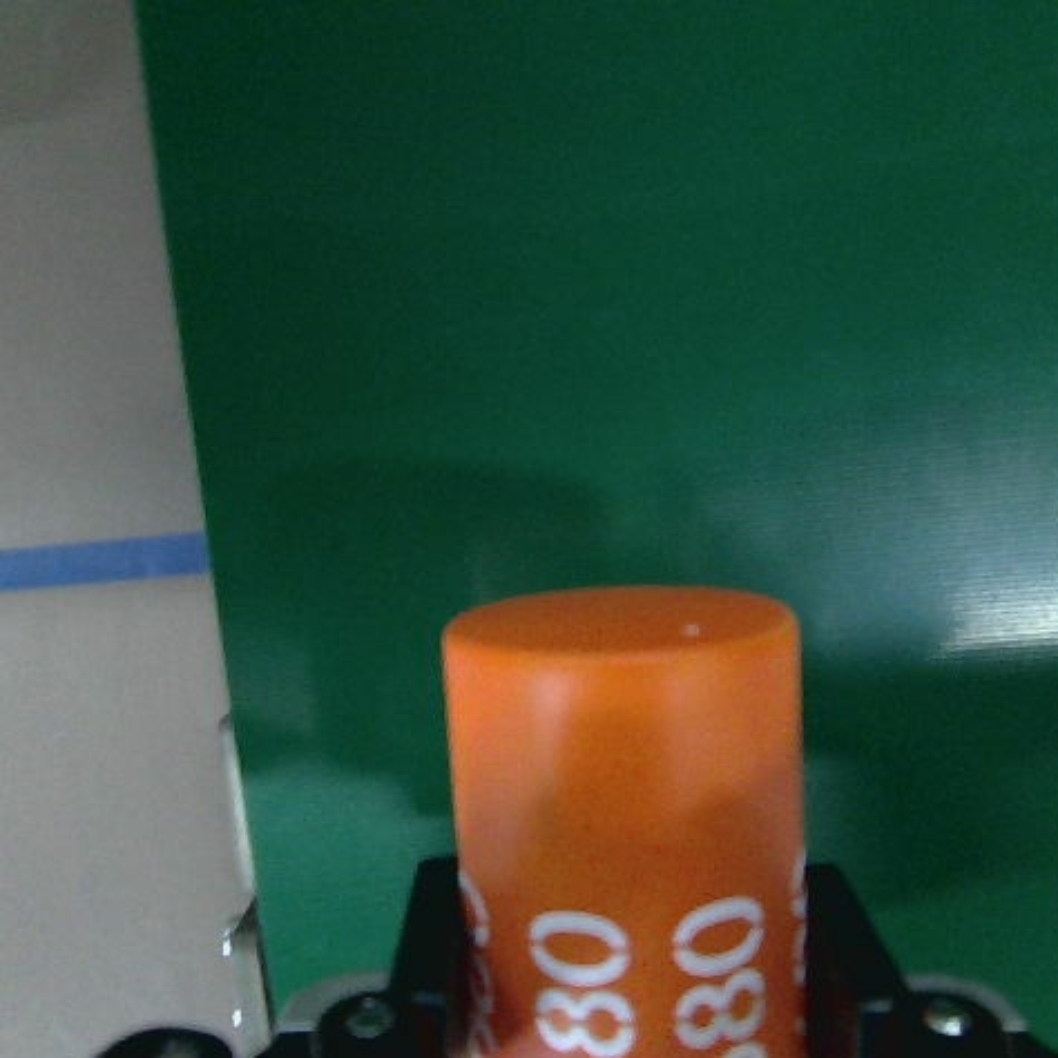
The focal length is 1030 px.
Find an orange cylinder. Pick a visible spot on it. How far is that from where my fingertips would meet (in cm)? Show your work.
Where the fingertips would meet: at (639, 910), depth ≈ 16.0 cm
Orange cylinder: at (626, 719), depth ≈ 12.6 cm
Forward = object depth - fingertip depth = 12.6 - 16.0 = -3.4 cm
Right of the fingertips ≈ -0.4 cm
Down from the fingertips ≈ -3.6 cm
Total distance = √(forward² + right² + down²) = √((-3.4)² + (-0.4)² + (-3.6)²) = 5.0 cm
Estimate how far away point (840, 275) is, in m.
0.169
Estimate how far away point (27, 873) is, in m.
0.263
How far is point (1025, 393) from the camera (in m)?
0.172
